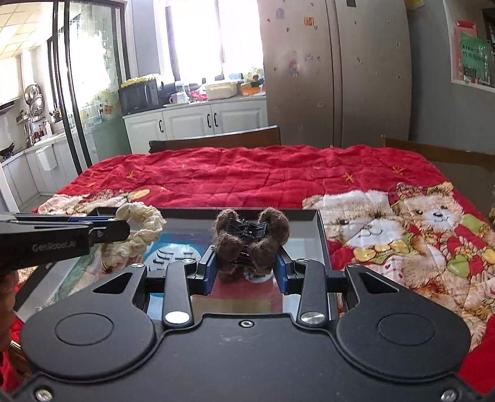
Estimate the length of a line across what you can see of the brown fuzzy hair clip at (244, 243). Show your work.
Physical span ≈ 4.3 cm
Edge pixels: (213, 245), (286, 242)
Span in the image = √((286 − 213)² + (245 − 242)²) = 73 px
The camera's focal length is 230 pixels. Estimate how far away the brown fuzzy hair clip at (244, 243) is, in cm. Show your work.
Distance = focal length × physical span ÷ span in the image = 230 × 4.3 ÷ 73 = 13.5 cm
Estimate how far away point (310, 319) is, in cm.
5.4
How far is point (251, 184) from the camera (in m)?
0.40
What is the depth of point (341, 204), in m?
0.32
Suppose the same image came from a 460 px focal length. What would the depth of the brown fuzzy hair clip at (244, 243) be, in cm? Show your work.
Distance = focal length × physical span ÷ span in the image = 460 × 4.3 ÷ 73 = 27.1 cm
